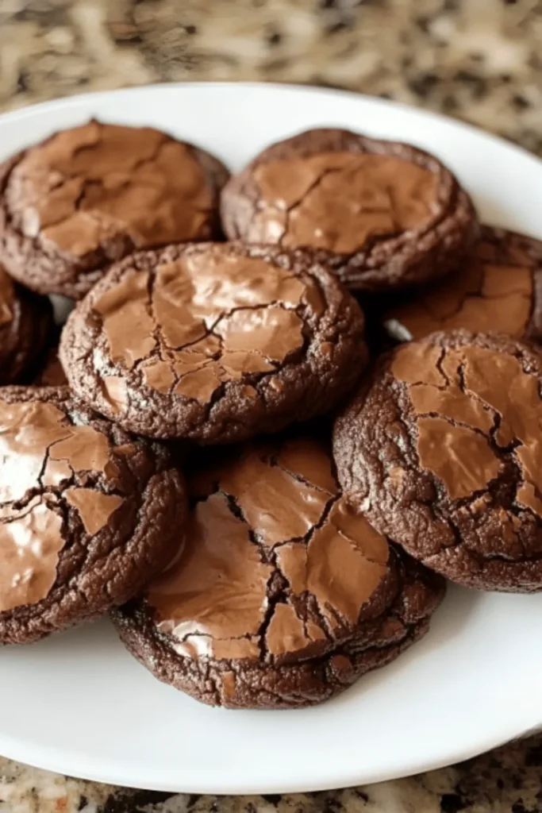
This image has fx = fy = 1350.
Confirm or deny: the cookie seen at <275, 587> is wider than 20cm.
Nope.

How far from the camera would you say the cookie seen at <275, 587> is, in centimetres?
31.7cm.

